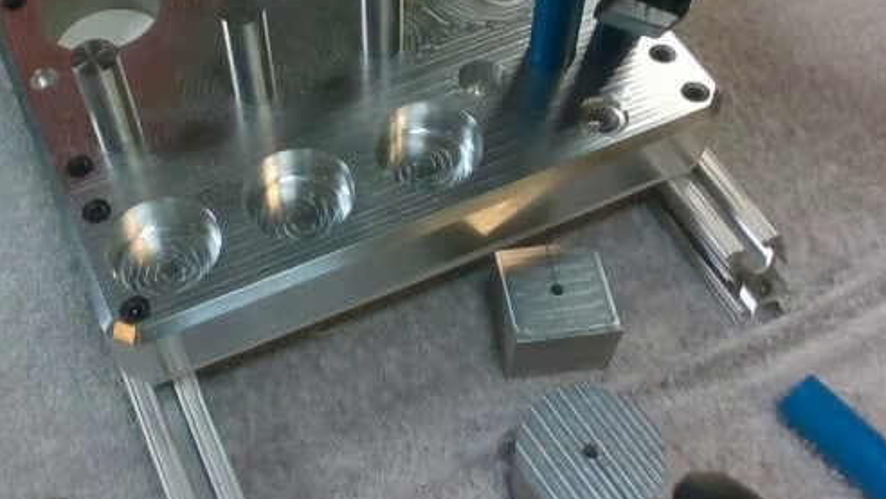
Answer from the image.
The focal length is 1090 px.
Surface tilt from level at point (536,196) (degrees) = 85°
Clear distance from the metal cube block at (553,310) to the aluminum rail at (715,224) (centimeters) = 5 cm
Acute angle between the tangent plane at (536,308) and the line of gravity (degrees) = 88°
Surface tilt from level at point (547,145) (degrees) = 1°
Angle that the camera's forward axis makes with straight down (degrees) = 33°
